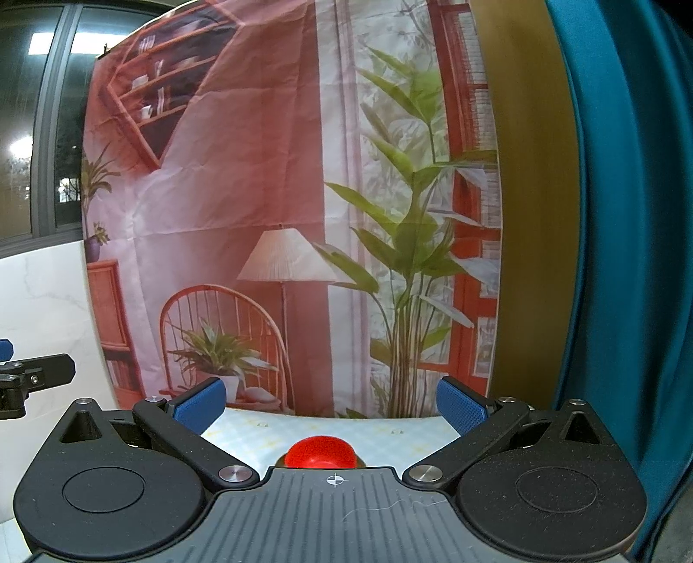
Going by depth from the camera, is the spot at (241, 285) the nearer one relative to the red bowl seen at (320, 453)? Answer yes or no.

No.

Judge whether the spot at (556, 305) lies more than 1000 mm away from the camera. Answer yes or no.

No.

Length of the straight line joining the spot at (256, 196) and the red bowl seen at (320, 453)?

566 mm.

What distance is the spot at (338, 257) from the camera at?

712 mm.

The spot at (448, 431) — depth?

643 mm.

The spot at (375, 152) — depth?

639 mm.

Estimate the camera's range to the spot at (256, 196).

711 mm.

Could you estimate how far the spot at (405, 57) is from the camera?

563 mm.

